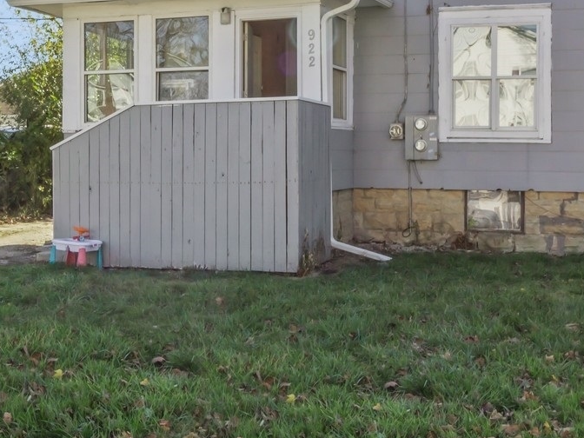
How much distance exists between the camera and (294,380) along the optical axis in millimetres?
4844

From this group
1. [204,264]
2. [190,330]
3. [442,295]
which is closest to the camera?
[190,330]

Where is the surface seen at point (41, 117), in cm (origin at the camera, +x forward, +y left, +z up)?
(1675, 484, 195)

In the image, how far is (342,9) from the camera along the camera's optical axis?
914 cm

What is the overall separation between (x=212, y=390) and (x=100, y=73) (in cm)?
654

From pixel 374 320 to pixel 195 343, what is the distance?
4.49 ft

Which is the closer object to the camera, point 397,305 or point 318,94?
point 397,305

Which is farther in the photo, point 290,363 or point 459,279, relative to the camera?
point 459,279

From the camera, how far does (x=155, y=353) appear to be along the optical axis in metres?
5.35

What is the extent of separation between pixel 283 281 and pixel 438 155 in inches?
125

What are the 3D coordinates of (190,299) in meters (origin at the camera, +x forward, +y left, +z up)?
(6.96, 0.80, -0.63)

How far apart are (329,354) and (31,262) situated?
16.8 ft

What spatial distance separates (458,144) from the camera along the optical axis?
10.2 m

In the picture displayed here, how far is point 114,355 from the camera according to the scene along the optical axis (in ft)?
17.1

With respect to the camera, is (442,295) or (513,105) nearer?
(442,295)

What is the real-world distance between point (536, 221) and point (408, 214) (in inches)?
56.4

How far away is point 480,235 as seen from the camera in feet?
33.8

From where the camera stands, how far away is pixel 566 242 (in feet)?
32.9

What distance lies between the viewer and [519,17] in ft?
32.2

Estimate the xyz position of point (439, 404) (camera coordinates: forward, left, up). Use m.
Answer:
(4.48, -0.72, -0.91)

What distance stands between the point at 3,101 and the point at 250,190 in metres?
10.7

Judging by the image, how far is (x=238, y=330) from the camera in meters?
5.96

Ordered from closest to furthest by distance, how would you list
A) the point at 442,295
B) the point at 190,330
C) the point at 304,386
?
the point at 304,386
the point at 190,330
the point at 442,295
